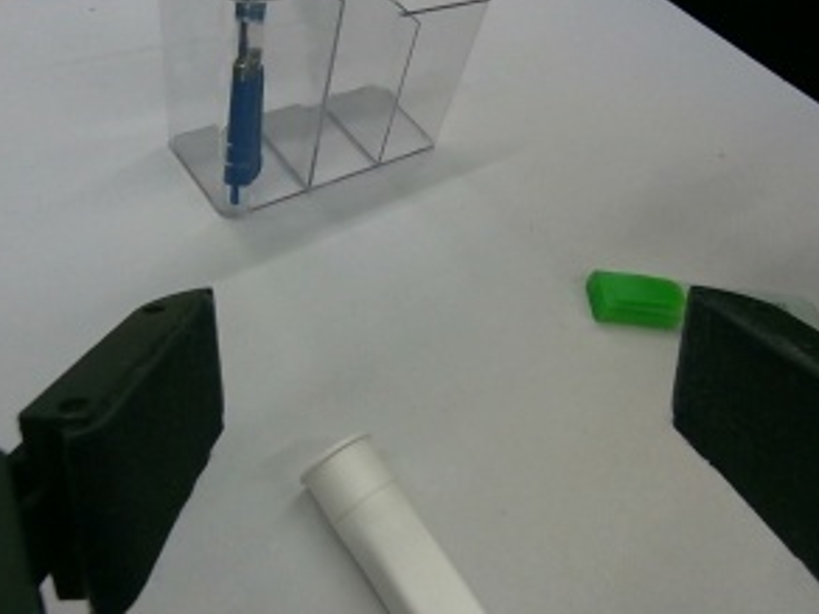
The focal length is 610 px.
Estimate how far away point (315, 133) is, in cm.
25.4
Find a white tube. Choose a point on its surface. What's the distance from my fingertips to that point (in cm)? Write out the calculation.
Where the fingertips would meet: at (456, 313), depth ≈ 11.2 cm
White tube: at (366, 506), depth ≈ 17.9 cm
Forward = object depth − fingertip depth = 17.9 − 11.2 = 6.7 cm
Right of the fingertips ≈ -2.0 cm
Down from the fingertips ≈ 6.1 cm
Straight-line distance = √(forward² + right² + down²) = √(6.7² + (-2.0)² + 6.1²) = 9.3 cm
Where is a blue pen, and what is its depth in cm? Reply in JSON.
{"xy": [245, 105], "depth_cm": 22.0}
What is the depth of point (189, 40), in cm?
22.2
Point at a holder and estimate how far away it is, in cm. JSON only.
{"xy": [368, 26], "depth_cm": 22.7}
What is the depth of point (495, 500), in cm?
21.3
